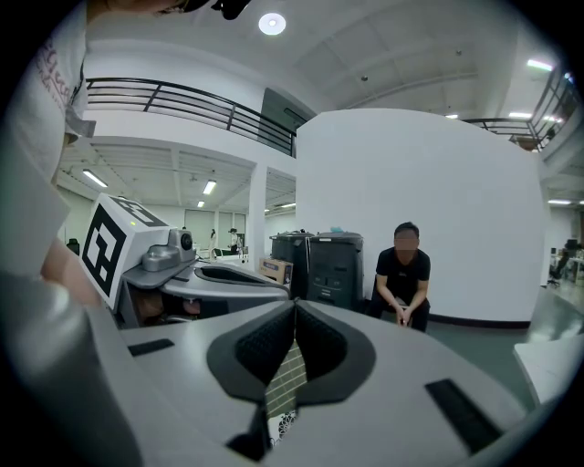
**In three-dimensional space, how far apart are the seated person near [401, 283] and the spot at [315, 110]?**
16.0 feet or so.

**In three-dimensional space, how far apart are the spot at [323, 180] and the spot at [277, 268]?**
5.8 feet or so.

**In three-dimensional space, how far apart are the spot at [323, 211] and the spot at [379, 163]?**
3.9 feet or so.

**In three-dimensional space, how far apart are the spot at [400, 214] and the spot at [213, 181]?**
12.4 feet or so.

